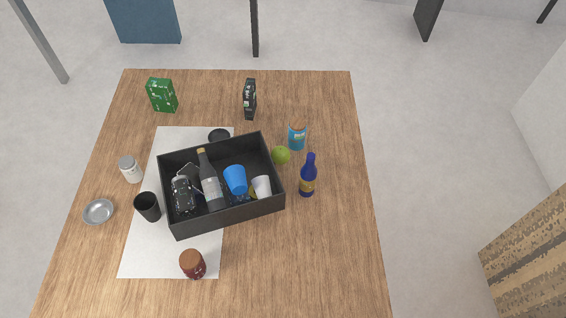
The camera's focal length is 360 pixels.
Prompt: The box at (162, 94) is how far from the camera?
Response: Approx. 5.0 ft

Prompt: how about the cup at (261, 186), is it farther than 3 ft from the camera
Return a boolean.
Response: True

Prompt: depth of the surface at (422, 112) relative to the jar at (130, 169), how much more
Response: Approx. 3.9 ft

